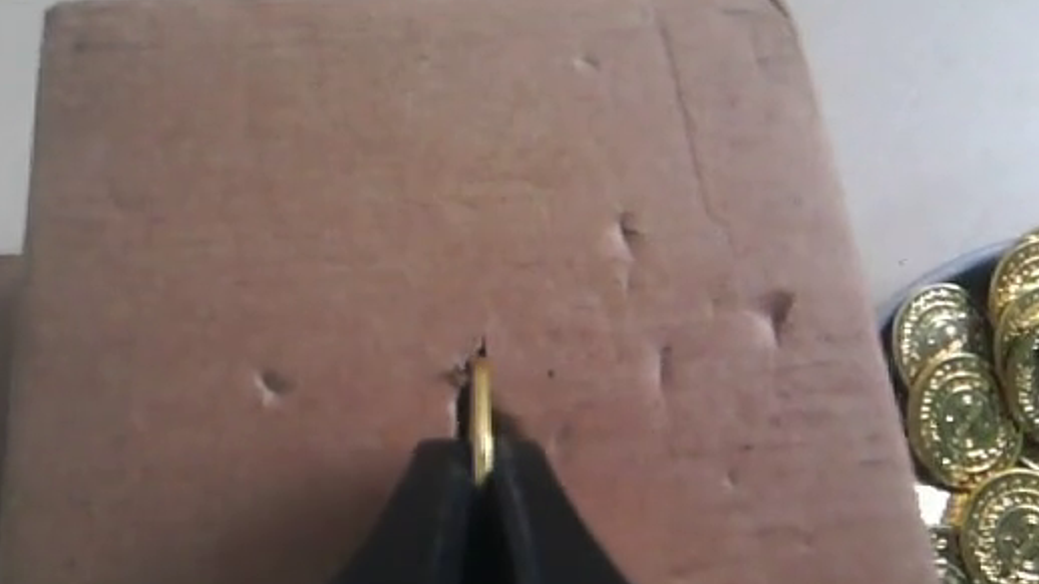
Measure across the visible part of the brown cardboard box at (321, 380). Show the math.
Actual size ≈ 13.2 cm
Edge pixels: (12, 381), (884, 379)
Size in the image = √((884 - 12)² + (381 - 379)²) = 872 px
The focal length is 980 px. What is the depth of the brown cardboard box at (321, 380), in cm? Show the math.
Depth = focal length × actual size / size in the image = 980 × 13.2 / 872 = 14.8 cm
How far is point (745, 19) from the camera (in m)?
0.18
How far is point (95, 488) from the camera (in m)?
0.14
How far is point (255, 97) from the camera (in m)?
0.16
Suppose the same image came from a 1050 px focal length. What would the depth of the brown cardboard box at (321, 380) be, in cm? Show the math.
Depth = focal length × actual size / size in the image = 1050 × 13.2 / 872 = 15.9 cm
